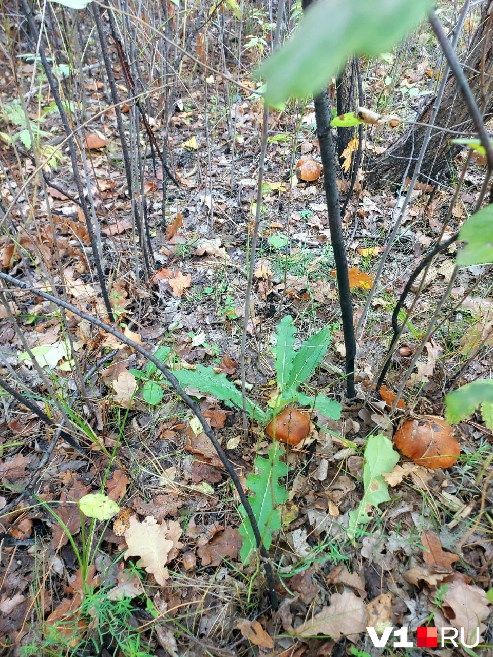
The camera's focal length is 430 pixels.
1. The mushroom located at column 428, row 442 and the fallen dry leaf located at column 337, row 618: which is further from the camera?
The mushroom
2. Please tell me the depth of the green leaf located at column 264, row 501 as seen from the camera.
Approx. 577 mm
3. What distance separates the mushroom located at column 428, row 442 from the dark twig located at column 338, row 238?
Approx. 308 mm
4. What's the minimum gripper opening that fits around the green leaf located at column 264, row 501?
Approx. 46 mm
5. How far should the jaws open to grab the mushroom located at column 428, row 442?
Approx. 92 mm
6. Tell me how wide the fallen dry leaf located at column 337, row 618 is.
Approx. 56 mm
